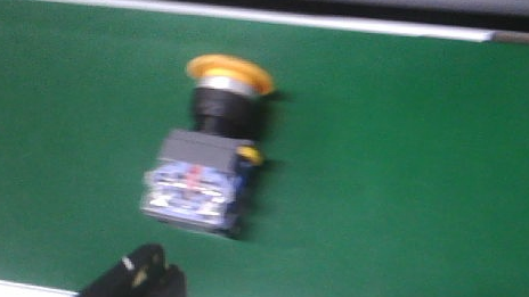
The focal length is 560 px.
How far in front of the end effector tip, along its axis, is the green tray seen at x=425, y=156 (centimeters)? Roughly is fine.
About 14 cm.

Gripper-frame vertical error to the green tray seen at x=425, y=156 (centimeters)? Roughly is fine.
Down 3 cm.

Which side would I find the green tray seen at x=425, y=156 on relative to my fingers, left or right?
Right.

